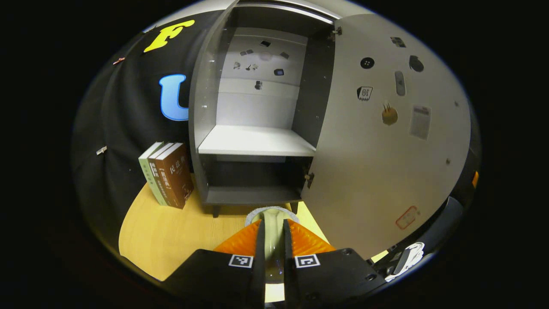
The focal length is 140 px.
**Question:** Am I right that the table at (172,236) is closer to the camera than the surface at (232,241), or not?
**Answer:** No.

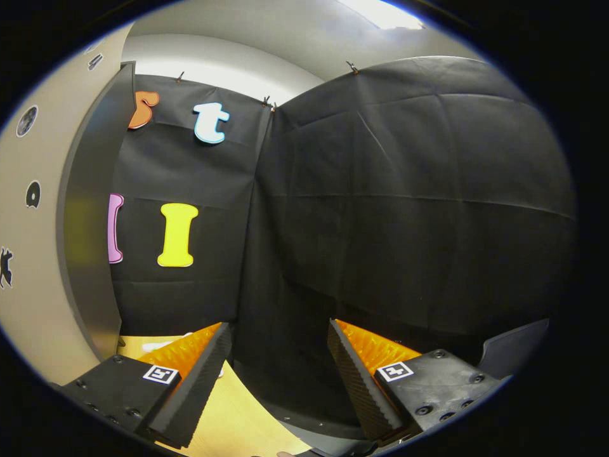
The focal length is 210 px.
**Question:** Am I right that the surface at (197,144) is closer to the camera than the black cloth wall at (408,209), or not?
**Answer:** No.

